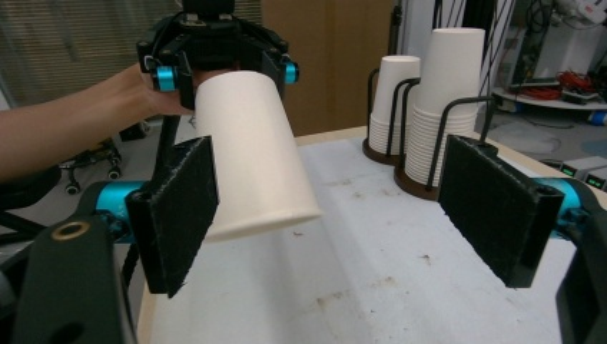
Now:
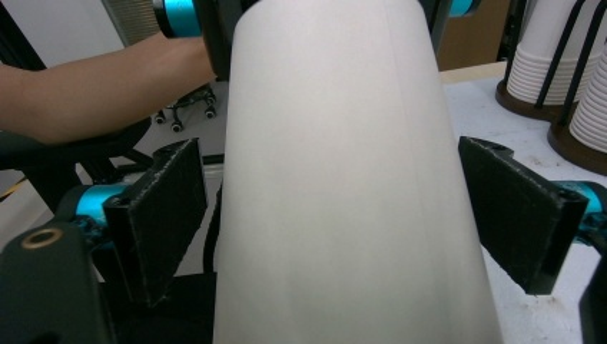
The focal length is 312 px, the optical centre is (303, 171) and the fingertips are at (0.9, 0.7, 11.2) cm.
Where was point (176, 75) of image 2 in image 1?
[105, 121]
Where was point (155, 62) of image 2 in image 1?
[84, 111]
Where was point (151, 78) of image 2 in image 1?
[77, 124]
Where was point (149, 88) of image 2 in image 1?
[74, 133]
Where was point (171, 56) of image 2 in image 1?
[101, 106]
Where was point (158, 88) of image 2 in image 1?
[82, 133]
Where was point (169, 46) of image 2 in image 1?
[100, 98]
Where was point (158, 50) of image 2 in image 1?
[85, 102]
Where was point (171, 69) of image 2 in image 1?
[100, 116]
